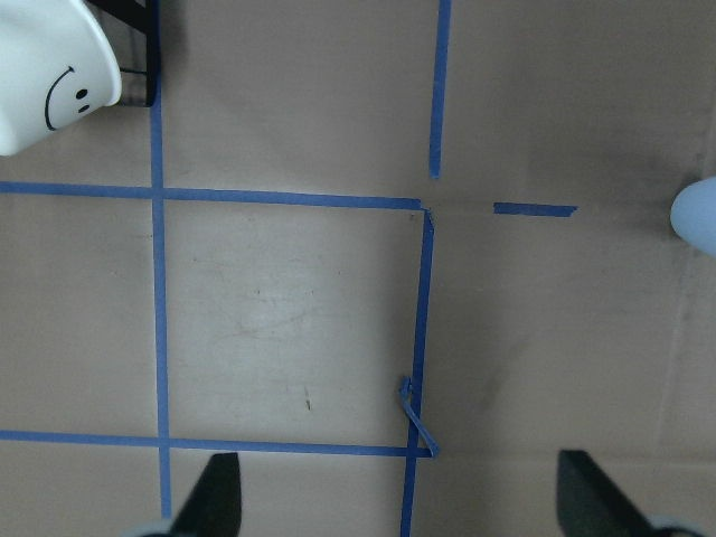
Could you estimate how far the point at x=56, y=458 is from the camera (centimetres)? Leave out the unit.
50
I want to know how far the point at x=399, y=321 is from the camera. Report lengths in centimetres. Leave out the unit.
48
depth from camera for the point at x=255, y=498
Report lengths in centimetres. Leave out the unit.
51
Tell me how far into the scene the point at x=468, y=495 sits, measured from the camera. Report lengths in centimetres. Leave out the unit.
51
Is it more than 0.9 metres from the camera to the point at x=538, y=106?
No.
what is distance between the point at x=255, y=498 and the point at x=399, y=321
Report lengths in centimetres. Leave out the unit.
23
